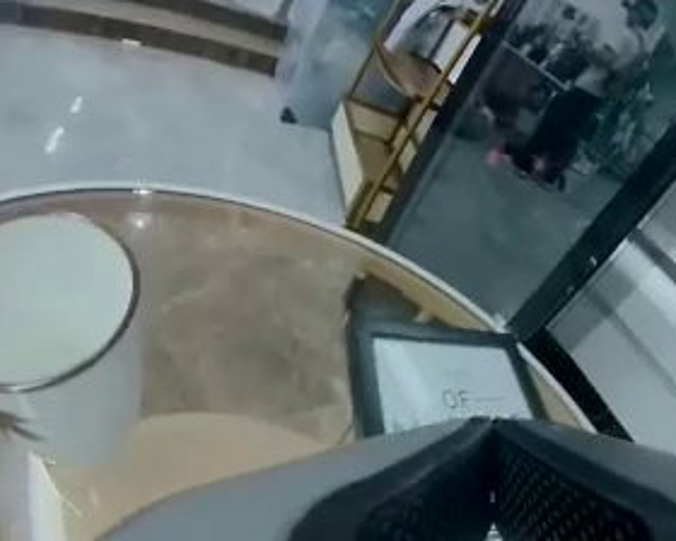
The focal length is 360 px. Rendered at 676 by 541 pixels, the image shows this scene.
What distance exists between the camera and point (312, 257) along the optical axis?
1.107 ft

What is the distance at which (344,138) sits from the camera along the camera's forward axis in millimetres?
1261

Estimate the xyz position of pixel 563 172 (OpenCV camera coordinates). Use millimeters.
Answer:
(271, -123, 380)

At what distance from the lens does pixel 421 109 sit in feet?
2.68

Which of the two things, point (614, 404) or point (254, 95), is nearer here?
point (614, 404)

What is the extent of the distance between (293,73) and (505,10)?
1.11 m

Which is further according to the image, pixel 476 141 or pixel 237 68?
pixel 237 68

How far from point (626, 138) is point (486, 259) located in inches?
10.25

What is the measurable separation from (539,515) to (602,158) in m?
0.41

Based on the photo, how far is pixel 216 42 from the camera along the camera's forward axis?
164.0 cm

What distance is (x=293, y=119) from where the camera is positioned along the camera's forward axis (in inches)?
58.60

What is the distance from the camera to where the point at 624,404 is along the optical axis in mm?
730

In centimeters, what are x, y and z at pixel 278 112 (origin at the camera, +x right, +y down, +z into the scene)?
(-27.5, -65.1, 153.2)

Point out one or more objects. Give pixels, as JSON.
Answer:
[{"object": "dark glass panel", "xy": [674, 92]}]

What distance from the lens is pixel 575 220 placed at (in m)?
0.37

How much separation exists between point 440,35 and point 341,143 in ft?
1.95

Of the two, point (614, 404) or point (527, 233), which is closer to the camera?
point (527, 233)

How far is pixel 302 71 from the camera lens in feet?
4.43
